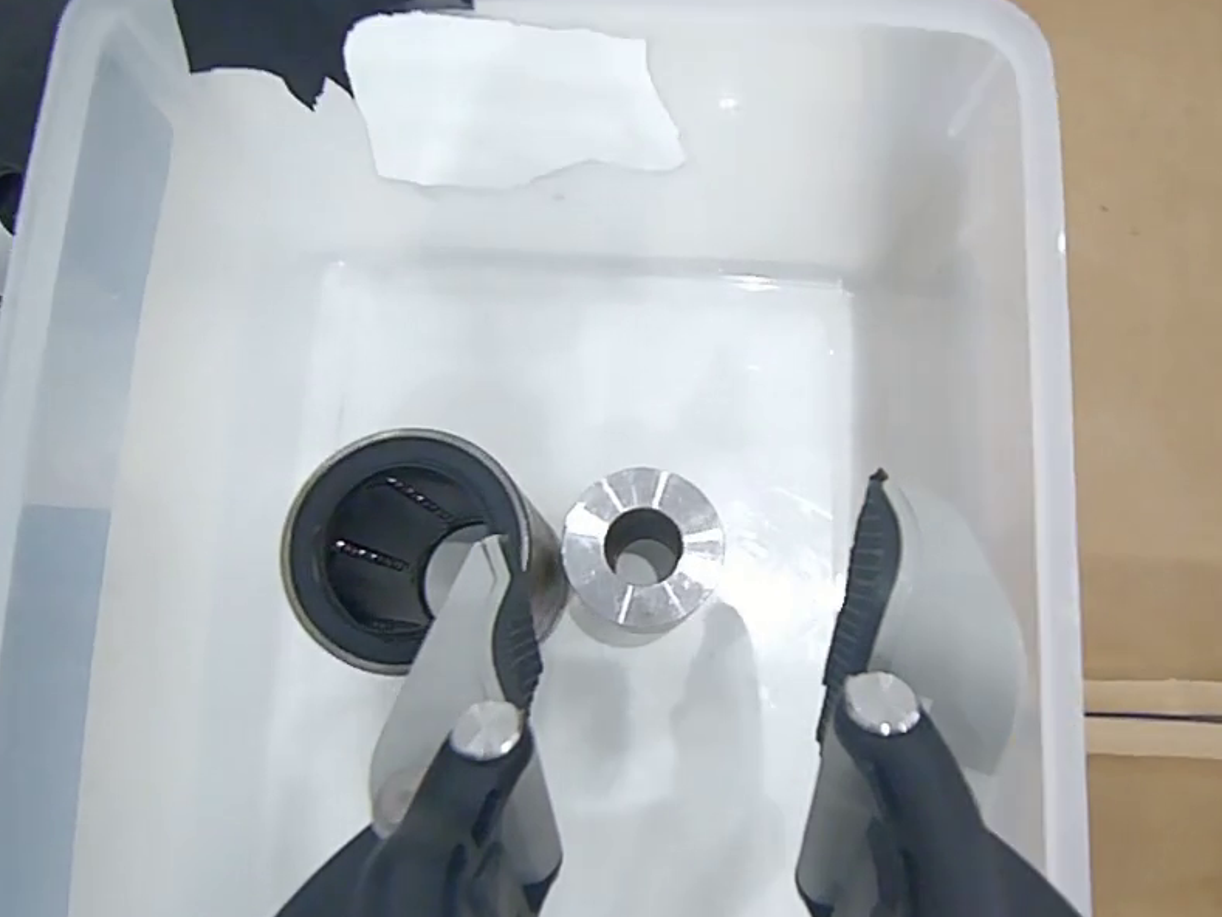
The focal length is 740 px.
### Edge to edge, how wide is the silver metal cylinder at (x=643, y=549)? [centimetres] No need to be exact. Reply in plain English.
It measures about 4 centimetres.

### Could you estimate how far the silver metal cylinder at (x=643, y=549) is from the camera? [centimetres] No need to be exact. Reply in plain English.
19 centimetres, roughly.

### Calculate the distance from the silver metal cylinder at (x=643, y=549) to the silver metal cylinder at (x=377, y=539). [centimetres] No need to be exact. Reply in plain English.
Estimated: 6 centimetres.

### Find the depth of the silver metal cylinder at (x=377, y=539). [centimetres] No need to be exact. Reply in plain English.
It's roughly 18 centimetres from the lens.

